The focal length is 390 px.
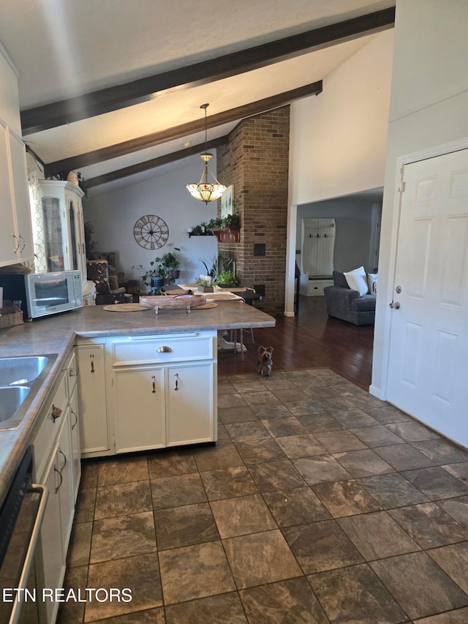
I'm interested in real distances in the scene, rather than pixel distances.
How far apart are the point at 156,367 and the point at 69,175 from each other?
3.03 meters

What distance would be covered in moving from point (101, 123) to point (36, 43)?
6.11ft

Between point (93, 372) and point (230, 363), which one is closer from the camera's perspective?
point (93, 372)

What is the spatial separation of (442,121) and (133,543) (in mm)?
3218

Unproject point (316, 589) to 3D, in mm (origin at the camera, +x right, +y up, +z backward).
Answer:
(341, -1139, -1622)

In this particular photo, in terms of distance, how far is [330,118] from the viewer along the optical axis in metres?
5.71

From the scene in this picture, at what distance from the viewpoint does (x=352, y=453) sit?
2.65 metres

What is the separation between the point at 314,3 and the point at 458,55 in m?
1.30

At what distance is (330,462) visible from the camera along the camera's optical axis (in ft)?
8.32

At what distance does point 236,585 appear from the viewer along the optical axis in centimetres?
164

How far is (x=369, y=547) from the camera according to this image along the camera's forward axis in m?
1.84

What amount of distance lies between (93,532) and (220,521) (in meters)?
0.62

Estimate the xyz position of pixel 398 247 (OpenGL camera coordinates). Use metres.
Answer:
(1.36, 0.53, -3.27)

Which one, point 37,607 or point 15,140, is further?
point 15,140

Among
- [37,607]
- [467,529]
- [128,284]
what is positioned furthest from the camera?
[128,284]

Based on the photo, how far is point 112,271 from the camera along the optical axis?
8.54m

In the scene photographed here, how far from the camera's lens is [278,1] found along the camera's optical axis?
2.86m

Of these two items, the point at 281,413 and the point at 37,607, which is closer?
the point at 37,607

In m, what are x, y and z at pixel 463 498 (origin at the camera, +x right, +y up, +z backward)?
(1.28, -1.04, -2.20)

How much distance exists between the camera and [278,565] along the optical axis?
5.70 feet

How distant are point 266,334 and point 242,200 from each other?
8.38ft

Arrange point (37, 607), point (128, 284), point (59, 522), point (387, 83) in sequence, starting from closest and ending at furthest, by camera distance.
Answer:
1. point (37, 607)
2. point (59, 522)
3. point (387, 83)
4. point (128, 284)

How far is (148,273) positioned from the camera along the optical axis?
927 cm
